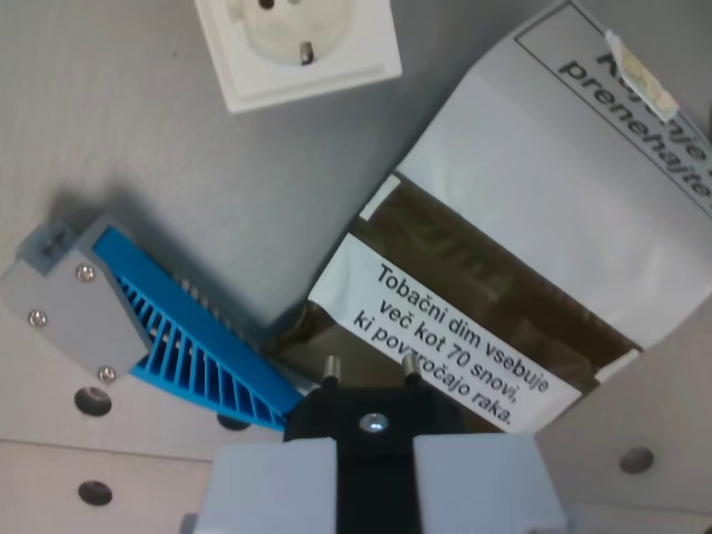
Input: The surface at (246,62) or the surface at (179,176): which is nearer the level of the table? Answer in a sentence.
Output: It's the surface at (179,176).
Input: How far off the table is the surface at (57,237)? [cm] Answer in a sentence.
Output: Its height is 1.9 cm.
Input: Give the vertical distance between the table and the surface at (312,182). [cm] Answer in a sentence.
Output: Its height is 0.0 cm.
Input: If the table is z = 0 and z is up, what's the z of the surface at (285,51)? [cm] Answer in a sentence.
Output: Its height is 3.7 cm.
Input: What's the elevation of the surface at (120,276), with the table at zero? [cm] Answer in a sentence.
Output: It's 3.4 cm up.
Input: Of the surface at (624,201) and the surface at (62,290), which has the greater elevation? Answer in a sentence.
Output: It's the surface at (62,290).
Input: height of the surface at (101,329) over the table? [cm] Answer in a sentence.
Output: It's 4.1 cm up.
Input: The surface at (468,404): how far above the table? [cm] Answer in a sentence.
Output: Its height is 1.6 cm.
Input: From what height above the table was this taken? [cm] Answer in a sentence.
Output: It's 28.0 cm up.
